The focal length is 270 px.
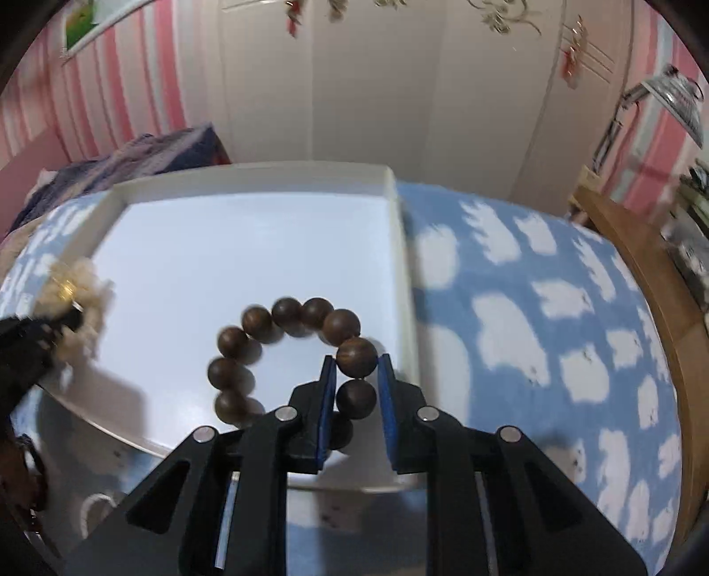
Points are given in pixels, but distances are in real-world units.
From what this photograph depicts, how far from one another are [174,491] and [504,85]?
1.07m

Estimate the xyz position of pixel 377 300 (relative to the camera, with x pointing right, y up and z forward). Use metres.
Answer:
(0.015, -0.006, 0.182)

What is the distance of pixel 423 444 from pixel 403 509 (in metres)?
0.08

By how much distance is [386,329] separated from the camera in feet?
0.55

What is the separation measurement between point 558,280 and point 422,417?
218 millimetres

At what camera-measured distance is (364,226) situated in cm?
22.5

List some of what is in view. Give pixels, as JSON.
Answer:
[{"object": "brown wooden bead bracelet", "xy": [288, 319]}, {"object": "wooden desk", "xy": [656, 284]}, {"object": "flower", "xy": [71, 284]}]

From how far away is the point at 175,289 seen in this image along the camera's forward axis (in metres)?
0.18

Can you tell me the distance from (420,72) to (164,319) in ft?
3.04

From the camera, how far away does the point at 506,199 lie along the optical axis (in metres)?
0.96

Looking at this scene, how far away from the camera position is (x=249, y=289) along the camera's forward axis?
0.18 meters

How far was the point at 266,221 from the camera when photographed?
0.734 feet

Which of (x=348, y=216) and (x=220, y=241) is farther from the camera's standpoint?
(x=348, y=216)

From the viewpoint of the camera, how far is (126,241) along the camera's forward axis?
0.671 ft

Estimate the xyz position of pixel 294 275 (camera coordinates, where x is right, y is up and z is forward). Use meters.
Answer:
(-0.043, 0.011, 0.191)

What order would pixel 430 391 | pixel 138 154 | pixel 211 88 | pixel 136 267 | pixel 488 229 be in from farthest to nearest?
pixel 138 154, pixel 211 88, pixel 488 229, pixel 136 267, pixel 430 391

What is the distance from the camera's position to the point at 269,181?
23.8 centimetres

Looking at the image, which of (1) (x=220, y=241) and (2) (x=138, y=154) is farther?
(2) (x=138, y=154)
